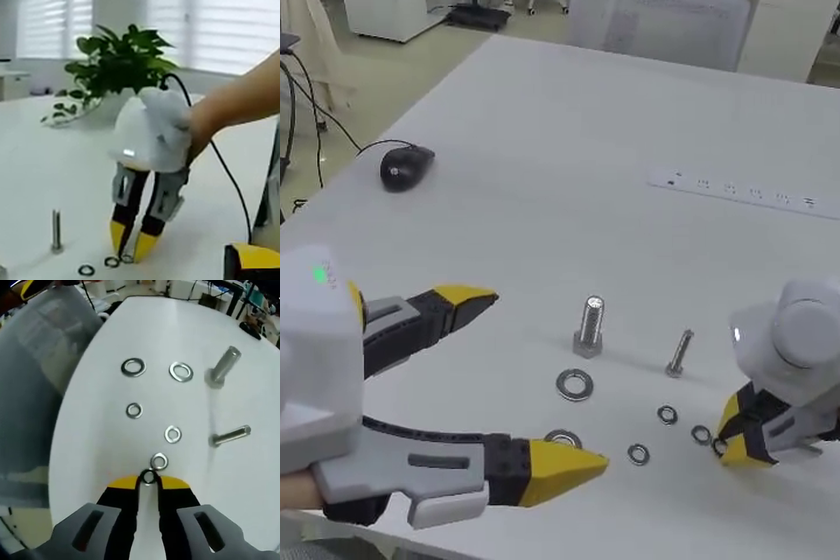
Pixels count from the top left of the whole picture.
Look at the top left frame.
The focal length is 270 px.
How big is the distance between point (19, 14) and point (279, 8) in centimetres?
351.3

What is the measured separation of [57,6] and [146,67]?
9.141 feet

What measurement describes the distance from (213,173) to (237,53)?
1.850 meters

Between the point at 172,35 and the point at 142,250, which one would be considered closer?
the point at 142,250

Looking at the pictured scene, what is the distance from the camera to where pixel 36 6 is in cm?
333.0

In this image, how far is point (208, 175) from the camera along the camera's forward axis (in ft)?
2.034

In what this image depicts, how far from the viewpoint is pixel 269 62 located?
0.289 m

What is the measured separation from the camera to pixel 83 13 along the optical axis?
9.635 ft

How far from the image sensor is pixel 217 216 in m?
0.448

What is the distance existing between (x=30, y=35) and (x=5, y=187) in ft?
11.966

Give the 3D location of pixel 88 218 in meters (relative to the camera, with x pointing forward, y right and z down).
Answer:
(0.397, -0.075, 0.120)

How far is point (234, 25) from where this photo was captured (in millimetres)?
2111

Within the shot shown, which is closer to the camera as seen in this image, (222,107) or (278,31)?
(222,107)

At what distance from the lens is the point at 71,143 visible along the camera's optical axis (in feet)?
2.401

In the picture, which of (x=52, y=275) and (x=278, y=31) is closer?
(x=52, y=275)

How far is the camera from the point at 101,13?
276.4cm

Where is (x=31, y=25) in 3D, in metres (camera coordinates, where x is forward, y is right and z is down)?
(3.438, -1.489, -1.662)

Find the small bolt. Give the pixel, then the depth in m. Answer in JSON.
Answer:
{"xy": [56, 234], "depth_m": 0.311}
